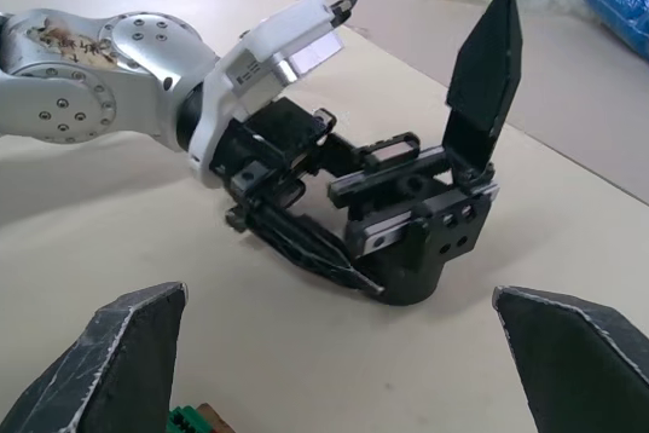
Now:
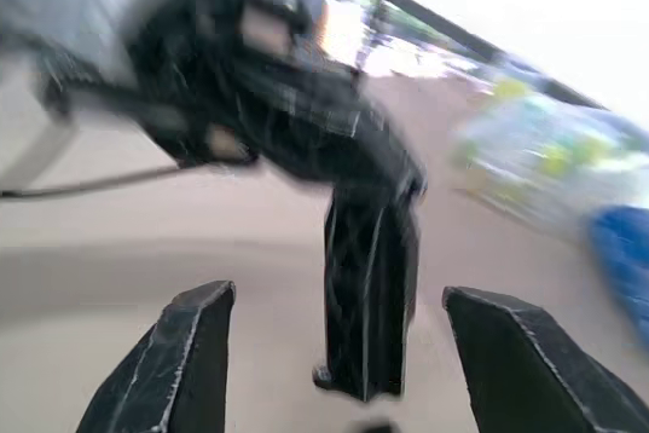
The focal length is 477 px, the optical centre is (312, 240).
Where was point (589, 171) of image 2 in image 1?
out of view
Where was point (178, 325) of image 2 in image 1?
on the gripper
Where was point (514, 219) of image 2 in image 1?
hidden
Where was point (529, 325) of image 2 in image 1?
on the gripper
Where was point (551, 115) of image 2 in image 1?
out of view
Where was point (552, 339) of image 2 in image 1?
on the gripper
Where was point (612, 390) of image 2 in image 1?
on the gripper
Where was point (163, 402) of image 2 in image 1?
on the gripper
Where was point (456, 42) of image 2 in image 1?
out of view
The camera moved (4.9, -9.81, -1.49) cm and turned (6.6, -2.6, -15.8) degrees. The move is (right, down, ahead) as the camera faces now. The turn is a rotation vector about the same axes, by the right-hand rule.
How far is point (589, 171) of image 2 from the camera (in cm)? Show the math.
Match in image 1: out of view, so can't triangulate
Depth ~ 50.6 cm
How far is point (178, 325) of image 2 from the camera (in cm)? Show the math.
Match in image 1: it moves with the camera, so can't triangulate
Depth ~ 7.5 cm
